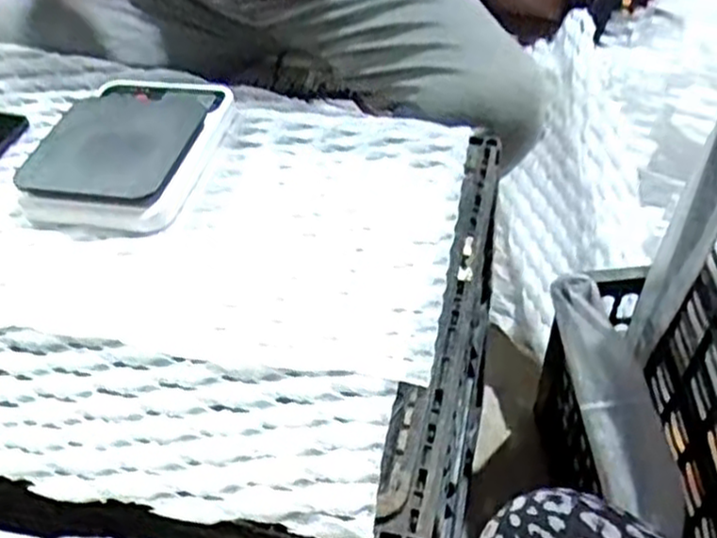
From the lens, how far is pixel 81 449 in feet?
1.686

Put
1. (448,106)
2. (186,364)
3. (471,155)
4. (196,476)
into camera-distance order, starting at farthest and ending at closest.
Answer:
(448,106), (471,155), (186,364), (196,476)

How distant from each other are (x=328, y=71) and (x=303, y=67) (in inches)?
1.88

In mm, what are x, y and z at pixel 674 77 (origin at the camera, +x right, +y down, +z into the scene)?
(421, -255, 1004)

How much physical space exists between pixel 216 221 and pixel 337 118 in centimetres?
18.3

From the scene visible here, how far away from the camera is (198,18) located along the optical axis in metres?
0.988

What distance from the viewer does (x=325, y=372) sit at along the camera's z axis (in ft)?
1.756

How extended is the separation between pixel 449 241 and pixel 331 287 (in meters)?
0.103

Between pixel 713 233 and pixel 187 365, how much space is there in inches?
17.51

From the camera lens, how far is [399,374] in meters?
0.527

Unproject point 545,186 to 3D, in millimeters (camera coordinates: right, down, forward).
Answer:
(265, -117, 1061)

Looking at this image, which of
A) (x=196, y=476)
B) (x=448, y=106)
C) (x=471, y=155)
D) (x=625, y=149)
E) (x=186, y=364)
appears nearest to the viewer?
(x=196, y=476)

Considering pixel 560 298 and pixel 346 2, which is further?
pixel 346 2

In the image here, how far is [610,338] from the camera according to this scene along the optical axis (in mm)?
741

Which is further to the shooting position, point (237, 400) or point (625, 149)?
point (625, 149)

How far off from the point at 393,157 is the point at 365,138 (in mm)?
45

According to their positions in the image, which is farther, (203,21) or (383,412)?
(203,21)

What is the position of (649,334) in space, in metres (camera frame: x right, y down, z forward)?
(0.302, 0.068, 0.778)

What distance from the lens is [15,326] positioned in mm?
598

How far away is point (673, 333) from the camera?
78.4cm

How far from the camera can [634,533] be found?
15.64 inches

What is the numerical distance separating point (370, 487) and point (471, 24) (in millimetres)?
619

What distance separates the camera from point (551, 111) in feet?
3.575
